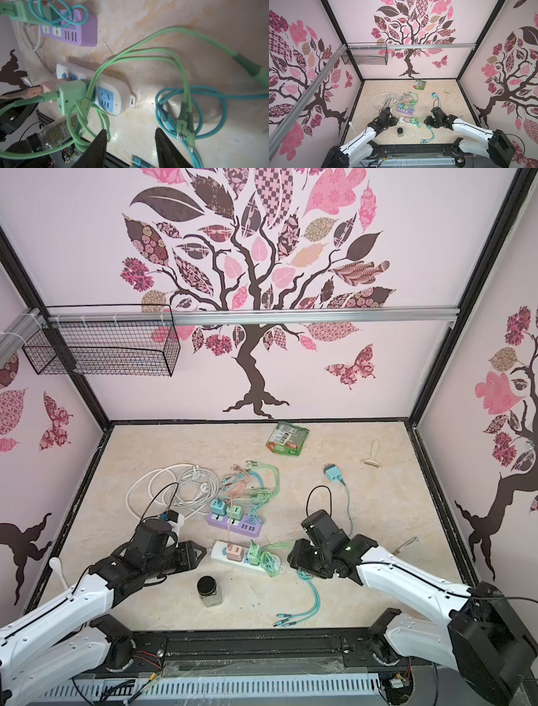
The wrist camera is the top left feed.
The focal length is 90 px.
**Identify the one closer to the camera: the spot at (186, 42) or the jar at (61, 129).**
The spot at (186, 42).

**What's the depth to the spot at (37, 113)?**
54.3 centimeters.

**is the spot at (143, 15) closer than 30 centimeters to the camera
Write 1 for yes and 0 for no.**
1

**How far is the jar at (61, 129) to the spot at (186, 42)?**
27.5 centimeters.

